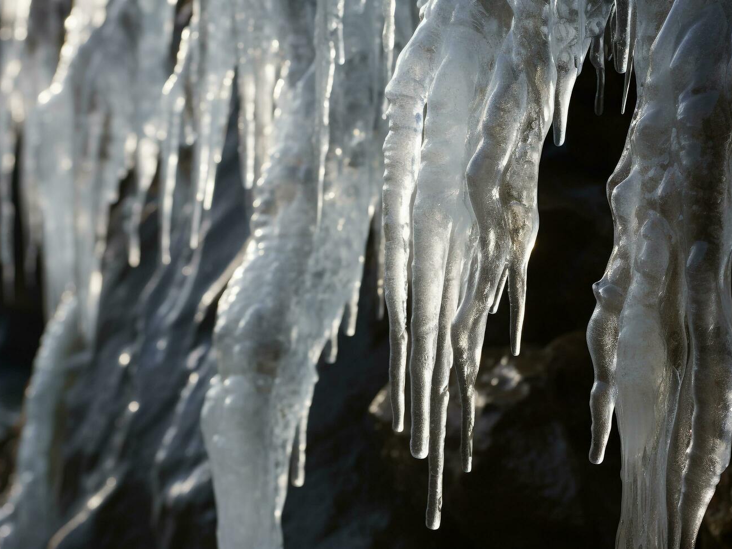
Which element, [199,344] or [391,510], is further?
[199,344]

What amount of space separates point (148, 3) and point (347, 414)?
2.01 meters

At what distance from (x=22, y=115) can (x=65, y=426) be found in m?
1.64

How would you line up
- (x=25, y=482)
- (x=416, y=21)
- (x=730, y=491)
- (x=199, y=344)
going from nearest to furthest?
(x=730, y=491) < (x=416, y=21) < (x=199, y=344) < (x=25, y=482)

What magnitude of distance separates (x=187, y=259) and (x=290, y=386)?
1.84m

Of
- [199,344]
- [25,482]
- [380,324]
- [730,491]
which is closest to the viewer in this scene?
[730,491]

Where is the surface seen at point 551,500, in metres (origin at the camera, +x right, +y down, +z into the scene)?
(0.46, 0.56, 2.26)

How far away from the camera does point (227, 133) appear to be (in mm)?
4270

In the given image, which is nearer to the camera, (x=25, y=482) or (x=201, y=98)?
(x=201, y=98)

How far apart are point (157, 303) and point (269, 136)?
4.96 feet

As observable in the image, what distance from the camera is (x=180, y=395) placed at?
3560 millimetres

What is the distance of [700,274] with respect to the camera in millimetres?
1322

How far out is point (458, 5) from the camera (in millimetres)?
1712

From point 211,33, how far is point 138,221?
2.13 m

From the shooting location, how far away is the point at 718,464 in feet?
4.35

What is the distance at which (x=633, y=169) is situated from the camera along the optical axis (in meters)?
1.46

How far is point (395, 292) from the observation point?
167cm

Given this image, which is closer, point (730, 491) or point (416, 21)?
point (730, 491)

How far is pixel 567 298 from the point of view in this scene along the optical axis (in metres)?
2.50

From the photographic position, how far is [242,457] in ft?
7.39

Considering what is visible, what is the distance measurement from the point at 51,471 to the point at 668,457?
3.58m

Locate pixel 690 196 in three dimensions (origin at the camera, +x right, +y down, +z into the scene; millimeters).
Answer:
(474, -114, 1353)

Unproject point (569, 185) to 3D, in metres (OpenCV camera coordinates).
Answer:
(0.58, -0.25, 2.60)
